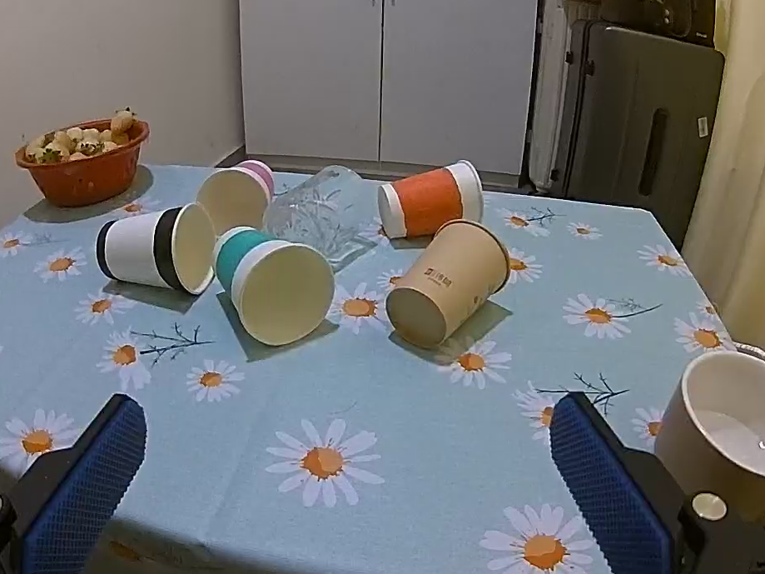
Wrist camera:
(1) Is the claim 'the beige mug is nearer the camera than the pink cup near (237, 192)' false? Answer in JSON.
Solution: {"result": "no"}
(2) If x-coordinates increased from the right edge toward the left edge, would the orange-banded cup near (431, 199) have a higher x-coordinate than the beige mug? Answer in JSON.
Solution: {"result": "yes"}
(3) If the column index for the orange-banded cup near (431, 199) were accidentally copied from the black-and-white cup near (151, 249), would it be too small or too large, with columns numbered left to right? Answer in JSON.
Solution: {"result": "too small"}
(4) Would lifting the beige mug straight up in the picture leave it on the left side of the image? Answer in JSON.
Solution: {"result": "no"}
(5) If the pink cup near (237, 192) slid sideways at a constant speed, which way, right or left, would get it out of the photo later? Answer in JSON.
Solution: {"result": "right"}
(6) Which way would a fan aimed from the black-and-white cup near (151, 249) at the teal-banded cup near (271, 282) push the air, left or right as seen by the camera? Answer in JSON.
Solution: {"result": "right"}
